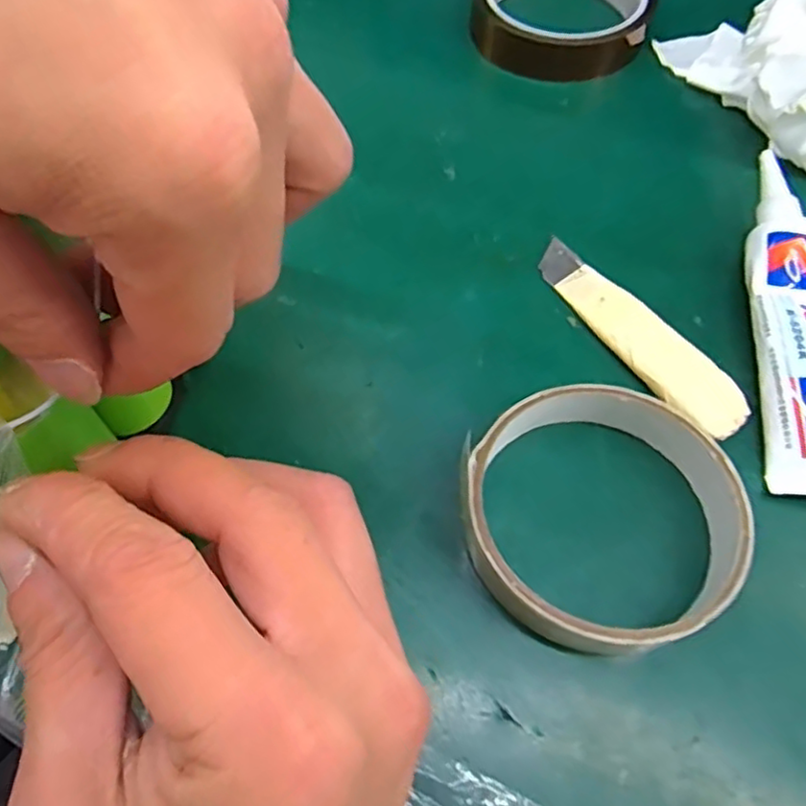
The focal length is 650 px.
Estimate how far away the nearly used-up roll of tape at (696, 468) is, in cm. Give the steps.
Endpoints: (462, 515), (753, 515)
Real size ≈ 9.2 cm
Size in pixels = 753 - 462 = 291 px
Depth = focal length * real size / size in pixels = 650 * 9.2 / 291 = 20.5 cm
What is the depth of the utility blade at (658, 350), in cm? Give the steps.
Endpoints: (541, 258), (743, 426)
Real size ≈ 10.0 cm
Size in pixels = sqrt((743 - 541)^2 + (426 - 258)^2) = 263 px
Depth = focal length * real size / size in pixels = 650 * 10.0 / 263 = 24.7 cm
